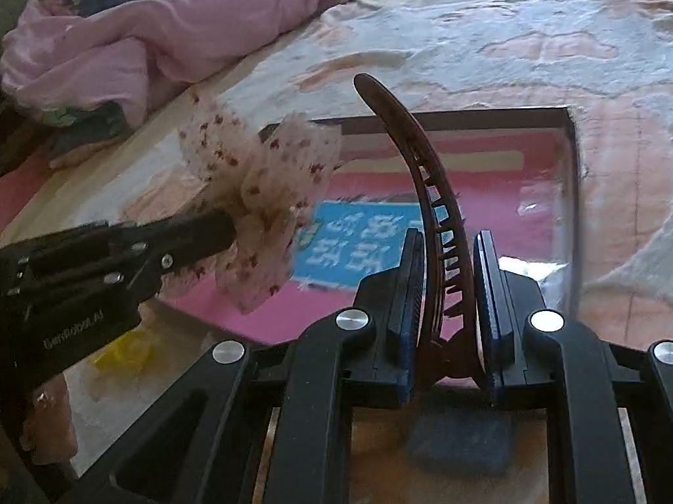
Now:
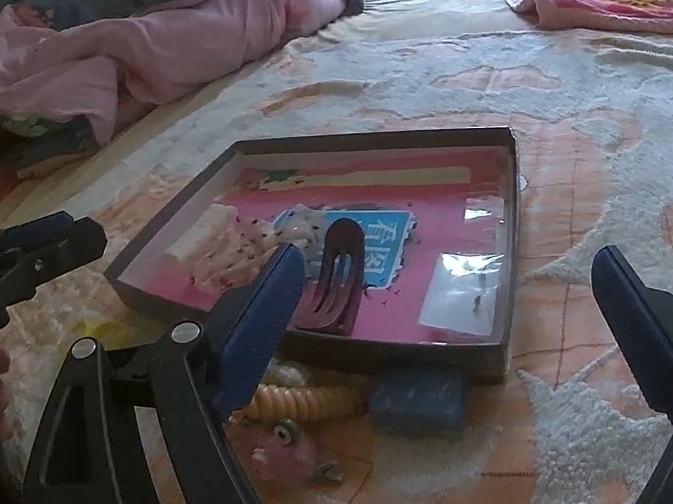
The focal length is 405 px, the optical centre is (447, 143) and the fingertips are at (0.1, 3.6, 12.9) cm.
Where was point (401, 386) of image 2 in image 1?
[443, 419]
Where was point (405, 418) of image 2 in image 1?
[446, 460]
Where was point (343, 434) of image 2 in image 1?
[378, 468]
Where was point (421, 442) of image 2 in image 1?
[461, 482]
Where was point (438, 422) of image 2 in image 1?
[481, 463]
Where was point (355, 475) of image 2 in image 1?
out of view
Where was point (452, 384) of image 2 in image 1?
[501, 423]
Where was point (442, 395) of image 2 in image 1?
[487, 432]
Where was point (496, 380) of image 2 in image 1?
[549, 415]
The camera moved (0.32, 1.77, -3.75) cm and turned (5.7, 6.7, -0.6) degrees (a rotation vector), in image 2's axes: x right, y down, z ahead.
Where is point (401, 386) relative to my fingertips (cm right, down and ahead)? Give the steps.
In image 1: (443, 419)
Lens distortion: too large to triangulate
Depth by eye: about 16.2 cm
Right of the camera: about -2.1 cm
Down from the camera: about 11.3 cm
From the fingertips = (right, down, depth) - fingertips = (-2.1, 11.3, 16.2) - (0.1, 3.6, 12.9) = (-2.2, 7.7, 3.3) cm
Between the fingers? no
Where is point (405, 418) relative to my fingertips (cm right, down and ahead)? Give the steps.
In image 1: (446, 460)
Lens distortion: too large to triangulate
Depth by eye: about 14.8 cm
Right of the camera: about -1.9 cm
Down from the camera: about 12.2 cm
From the fingertips = (right, down, depth) - fingertips = (-1.9, 12.2, 14.8) - (0.1, 3.6, 12.9) = (-2.0, 8.6, 1.9) cm
Between the fingers? no
